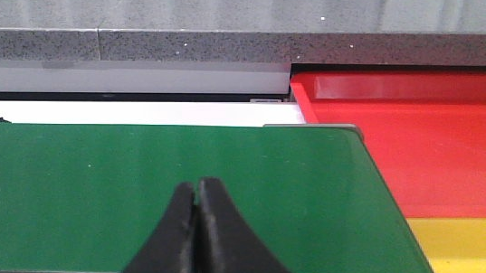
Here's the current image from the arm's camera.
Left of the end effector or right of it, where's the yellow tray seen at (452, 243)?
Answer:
right
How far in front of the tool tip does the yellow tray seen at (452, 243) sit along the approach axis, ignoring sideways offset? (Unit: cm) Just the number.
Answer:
17.0
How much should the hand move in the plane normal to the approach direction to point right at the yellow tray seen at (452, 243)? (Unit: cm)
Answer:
18.3 to the right, 14.5 down
